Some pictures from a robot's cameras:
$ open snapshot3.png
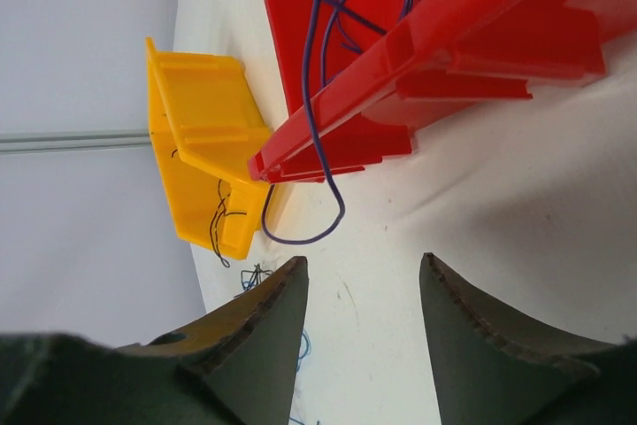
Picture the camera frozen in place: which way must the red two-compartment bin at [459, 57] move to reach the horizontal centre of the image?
left
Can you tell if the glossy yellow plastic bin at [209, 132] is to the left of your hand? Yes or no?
yes
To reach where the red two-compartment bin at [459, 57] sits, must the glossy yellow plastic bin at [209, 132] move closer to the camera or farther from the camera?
closer
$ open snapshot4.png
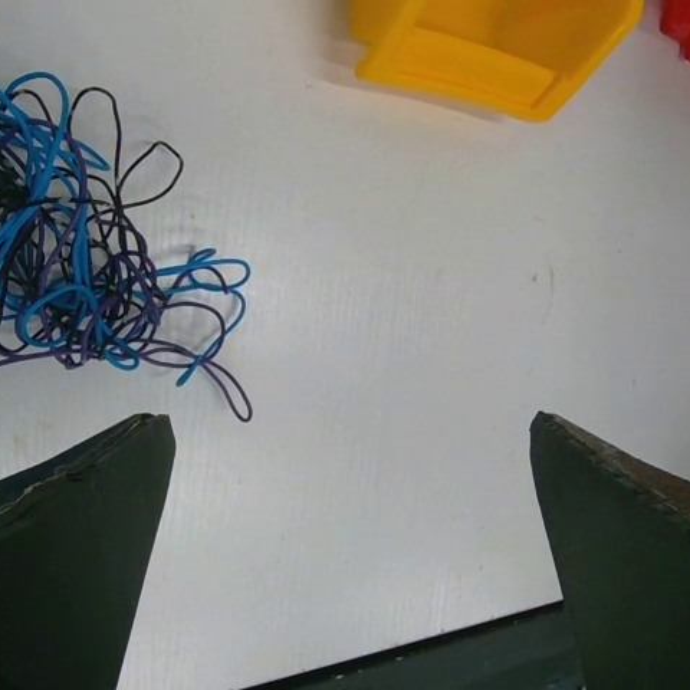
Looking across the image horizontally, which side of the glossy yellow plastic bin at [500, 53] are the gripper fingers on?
left
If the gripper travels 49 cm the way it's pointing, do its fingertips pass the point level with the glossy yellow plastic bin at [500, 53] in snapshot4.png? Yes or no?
yes
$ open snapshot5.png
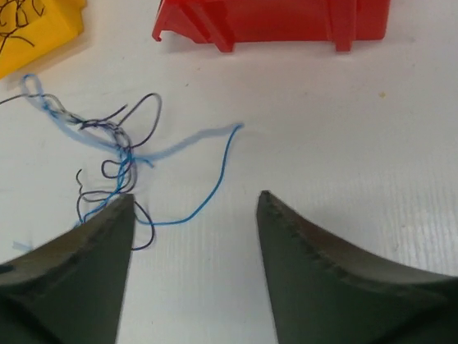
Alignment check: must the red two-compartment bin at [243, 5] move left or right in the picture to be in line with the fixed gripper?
left
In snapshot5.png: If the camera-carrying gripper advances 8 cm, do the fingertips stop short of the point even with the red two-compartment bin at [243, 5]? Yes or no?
yes
